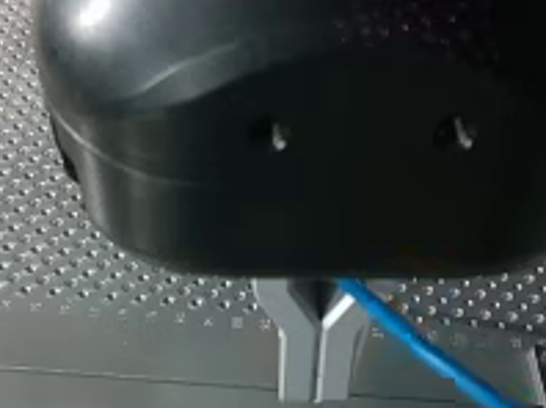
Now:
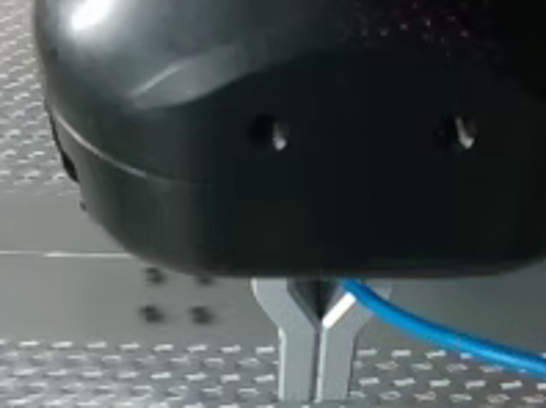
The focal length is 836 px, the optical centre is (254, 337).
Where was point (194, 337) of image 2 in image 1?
out of view
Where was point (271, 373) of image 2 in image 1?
out of view
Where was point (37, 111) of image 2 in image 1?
out of view
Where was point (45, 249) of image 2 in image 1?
out of view
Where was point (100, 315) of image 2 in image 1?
out of view
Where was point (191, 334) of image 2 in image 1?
out of view
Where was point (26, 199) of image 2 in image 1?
out of view
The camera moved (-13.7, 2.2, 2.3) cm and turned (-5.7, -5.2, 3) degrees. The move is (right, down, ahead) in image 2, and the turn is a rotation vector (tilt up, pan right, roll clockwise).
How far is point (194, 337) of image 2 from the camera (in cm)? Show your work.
Match in image 1: out of view, so can't triangulate
Estimated depth ~ 49.9 cm
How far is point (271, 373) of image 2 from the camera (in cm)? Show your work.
Match in image 1: out of view, so can't triangulate
Estimated depth ~ 48.4 cm
